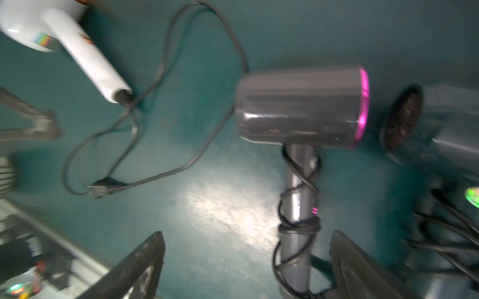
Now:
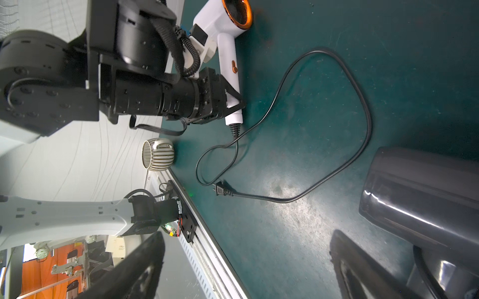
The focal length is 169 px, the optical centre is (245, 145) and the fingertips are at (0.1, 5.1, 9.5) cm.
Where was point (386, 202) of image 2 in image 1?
[255, 114]
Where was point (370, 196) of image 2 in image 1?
[243, 116]
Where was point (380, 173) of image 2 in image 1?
[247, 93]
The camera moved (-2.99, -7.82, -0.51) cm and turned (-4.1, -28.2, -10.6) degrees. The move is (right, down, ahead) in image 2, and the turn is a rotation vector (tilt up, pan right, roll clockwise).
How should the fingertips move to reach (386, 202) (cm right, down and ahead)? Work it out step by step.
Same point in image 1: (255, 114)
Lens distortion: small
Corrected for the turn = (255, 114) rotated by (4.1, 28.2, 10.6) degrees = (358, 106)
Shift in y = 106 - 202 = -96 px
Pixels from centre = 106 - 145 = -39 px
Depth = (focal length · move down - pixels from centre · move ahead) / shift = (169 · (-7.82) - (-39) · (-0.51)) / (-96) = (-1321.58 - 19.89) / (-96) = -1341.47 / (-96) = 14.0 cm
Right of the camera ≈ 11.7 cm
Down from the camera ≈ 4.4 cm
From the fingertips = (right, down, depth) - fingertips = (11.7, 4.4, 14.0) - (0.1, 5.1, 9.5) = (11.6, -0.7, 4.5) cm
Between the fingers? no
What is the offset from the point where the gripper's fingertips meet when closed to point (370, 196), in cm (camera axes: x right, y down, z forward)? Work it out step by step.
Same point in image 1: (243, 116)
Lens distortion: small
Corrected for the turn = (243, 116) rotated by (4.1, 28.2, 10.6) degrees = (341, 107)
Shift in y = 107 - 196 = -89 px
Pixels from centre = 107 - 145 = -38 px
Depth = (focal length · move down - pixels from centre · move ahead) / shift = (169 · (-7.82) - (-38) · (-0.51)) / (-89) = (-1321.58 - 19.38) / (-89) = -1340.96 / (-89) = 15.1 cm
Right of the camera ≈ 11.2 cm
Down from the camera ≈ 4.3 cm
From the fingertips = (right, down, depth) - fingertips = (11.2, 4.3, 15.1) - (0.1, 5.1, 9.5) = (11.1, -0.8, 5.6) cm
Between the fingers? no
